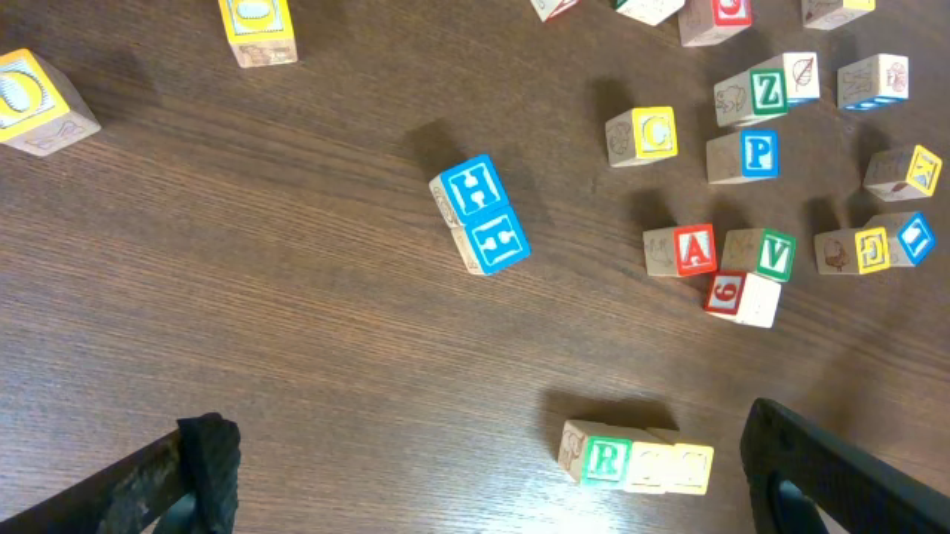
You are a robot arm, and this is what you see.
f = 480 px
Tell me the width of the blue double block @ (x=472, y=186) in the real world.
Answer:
Approx. 2.9 cm.
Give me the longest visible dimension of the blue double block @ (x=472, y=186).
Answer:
Approx. 6.1 cm.
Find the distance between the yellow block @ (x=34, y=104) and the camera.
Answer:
Approx. 20.3 cm.
